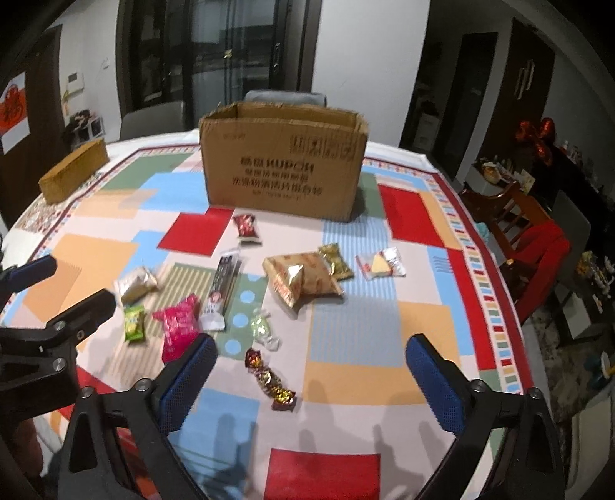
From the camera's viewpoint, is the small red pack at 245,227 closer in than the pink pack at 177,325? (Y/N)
N.
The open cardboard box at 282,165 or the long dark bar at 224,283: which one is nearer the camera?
The long dark bar.
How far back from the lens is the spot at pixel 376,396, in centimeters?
19.7 cm.
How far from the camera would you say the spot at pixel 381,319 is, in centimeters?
25.6 cm.
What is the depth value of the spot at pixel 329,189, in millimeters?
317 mm.
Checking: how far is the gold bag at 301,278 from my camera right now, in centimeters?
24.3 cm.
